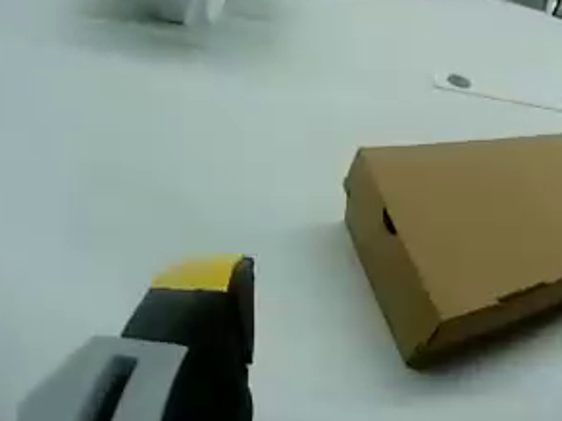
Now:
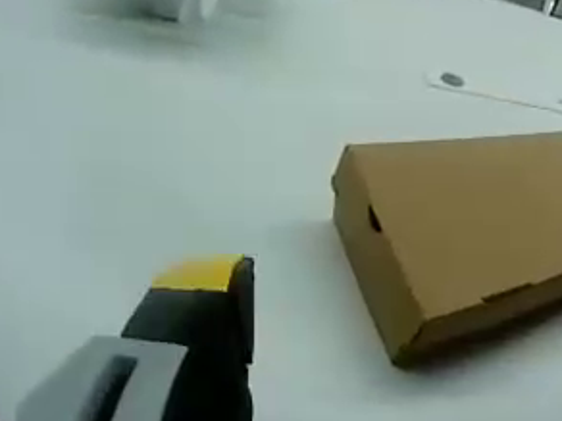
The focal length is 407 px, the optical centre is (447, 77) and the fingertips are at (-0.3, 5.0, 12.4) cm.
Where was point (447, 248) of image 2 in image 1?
[461, 249]
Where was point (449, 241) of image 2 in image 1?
[463, 242]
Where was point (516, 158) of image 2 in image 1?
[525, 159]
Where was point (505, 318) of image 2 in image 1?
[512, 319]
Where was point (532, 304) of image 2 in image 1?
[543, 304]
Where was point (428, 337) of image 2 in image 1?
[444, 337]
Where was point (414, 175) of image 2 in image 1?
[426, 178]
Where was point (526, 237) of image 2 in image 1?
[537, 238]
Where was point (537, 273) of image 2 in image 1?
[551, 273]
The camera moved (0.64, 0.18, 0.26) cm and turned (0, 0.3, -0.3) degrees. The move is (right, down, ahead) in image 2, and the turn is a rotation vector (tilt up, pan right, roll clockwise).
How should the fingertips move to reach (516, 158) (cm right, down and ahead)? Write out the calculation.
Same point in image 1: (525, 159)
Lens distortion: small
With the camera's turn undone = (525, 159) rotated by (0, -0.3, 0.3) degrees = (522, 159)
Shift in x = 522 - 516 = 6 px, too small to triangulate
Estimated depth ≈ 36.0 cm
Right of the camera ≈ 6.2 cm
Down from the camera ≈ 7.3 cm
Offset = (right, down, depth) - fingertips = (6.2, 7.3, 36.0) - (-0.3, 5.0, 12.4) = (6.5, 2.3, 23.6) cm
Between the fingers? no
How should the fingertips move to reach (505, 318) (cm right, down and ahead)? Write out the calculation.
Same point in image 1: (512, 319)
Lens distortion: too large to triangulate
Estimated depth ≈ 26.5 cm
Right of the camera ≈ 4.3 cm
Down from the camera ≈ 18.1 cm
Offset = (right, down, depth) - fingertips = (4.3, 18.1, 26.5) - (-0.3, 5.0, 12.4) = (4.6, 13.1, 14.1) cm
Between the fingers? no
